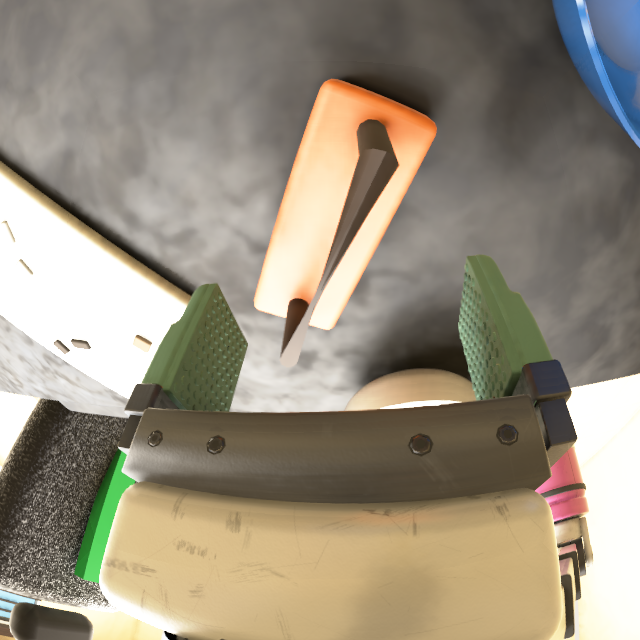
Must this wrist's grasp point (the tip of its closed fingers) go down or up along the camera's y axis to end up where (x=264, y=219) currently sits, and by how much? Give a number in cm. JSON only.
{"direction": "up", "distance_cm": 4.7}

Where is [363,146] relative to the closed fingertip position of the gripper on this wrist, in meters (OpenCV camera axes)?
(0.003, -0.045, -0.044)

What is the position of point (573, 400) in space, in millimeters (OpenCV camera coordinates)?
(1573, 499, 1586)

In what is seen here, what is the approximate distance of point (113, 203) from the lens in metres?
0.162

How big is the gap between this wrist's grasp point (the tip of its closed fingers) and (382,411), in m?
0.070

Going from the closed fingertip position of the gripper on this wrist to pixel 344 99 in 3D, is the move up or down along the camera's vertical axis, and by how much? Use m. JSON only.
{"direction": "up", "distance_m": 0.077}

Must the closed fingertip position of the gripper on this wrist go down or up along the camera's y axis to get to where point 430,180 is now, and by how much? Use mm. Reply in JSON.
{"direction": "up", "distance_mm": 62}

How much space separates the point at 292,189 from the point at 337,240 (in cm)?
4.6

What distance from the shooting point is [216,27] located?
3.83 inches

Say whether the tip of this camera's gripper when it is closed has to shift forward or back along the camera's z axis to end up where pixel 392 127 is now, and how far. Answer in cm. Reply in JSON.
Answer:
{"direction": "back", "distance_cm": 2.0}

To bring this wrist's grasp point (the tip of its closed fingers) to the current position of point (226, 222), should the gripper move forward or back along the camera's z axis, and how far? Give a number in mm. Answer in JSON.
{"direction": "forward", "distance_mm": 39}

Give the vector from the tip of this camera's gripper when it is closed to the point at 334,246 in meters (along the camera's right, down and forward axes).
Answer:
(-0.005, -0.018, -0.024)

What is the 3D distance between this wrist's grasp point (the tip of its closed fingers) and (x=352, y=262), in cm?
3.7

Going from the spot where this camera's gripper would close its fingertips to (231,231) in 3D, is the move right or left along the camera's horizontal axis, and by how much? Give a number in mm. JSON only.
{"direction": "left", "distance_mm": 58}

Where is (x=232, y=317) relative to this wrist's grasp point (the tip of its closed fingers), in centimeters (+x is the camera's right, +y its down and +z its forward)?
(-4.6, 0.5, 0.6)

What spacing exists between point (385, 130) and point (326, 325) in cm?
11.5

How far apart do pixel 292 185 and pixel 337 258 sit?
0.154 ft

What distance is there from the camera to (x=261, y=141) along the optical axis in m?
0.137

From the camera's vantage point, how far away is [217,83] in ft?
0.383

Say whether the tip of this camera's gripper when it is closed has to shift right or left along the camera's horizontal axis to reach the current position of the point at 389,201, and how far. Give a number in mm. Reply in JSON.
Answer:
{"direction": "right", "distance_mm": 21}
